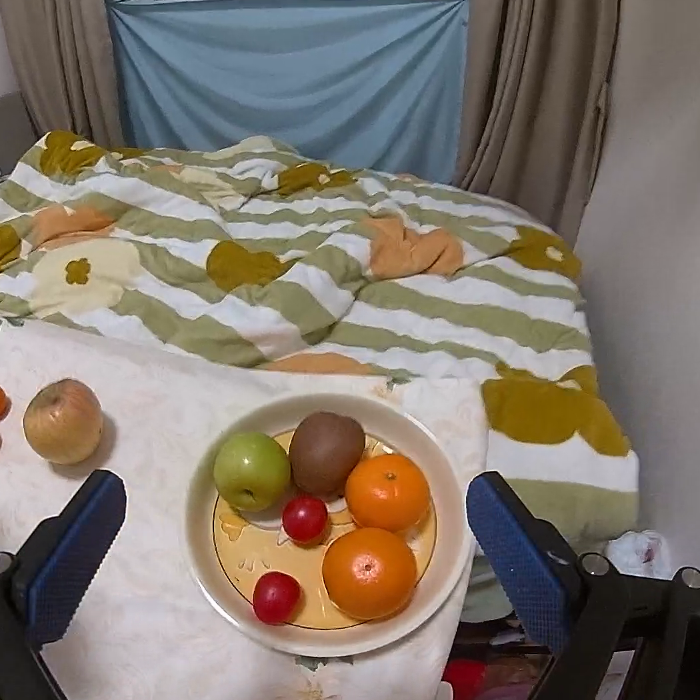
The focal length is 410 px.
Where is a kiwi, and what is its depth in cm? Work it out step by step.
Location: (327, 445)
Endpoints: (311, 493), (337, 415)
Size in pixels = √((337 − 311)² + (493 − 415)²) = 82 px
Real size ≈ 5.9 cm
Depth = focal length × real size ÷ size in pixels = 410 × 5.9 ÷ 82 = 29.5 cm
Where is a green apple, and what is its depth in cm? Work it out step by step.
Location: (253, 472)
Endpoints: (223, 443), (278, 498)
Size in pixels = √((278 − 223)² + (498 − 443)²) = 78 px
Real size ≈ 5.3 cm
Depth = focal length × real size ÷ size in pixels = 410 × 5.3 ÷ 78 = 27.9 cm
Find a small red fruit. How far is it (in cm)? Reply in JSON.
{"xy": [275, 599], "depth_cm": 21.9}
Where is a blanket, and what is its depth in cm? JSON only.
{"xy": [249, 253], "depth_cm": 77.5}
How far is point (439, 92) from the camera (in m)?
1.097
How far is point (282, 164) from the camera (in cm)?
110.6
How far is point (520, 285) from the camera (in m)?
0.747
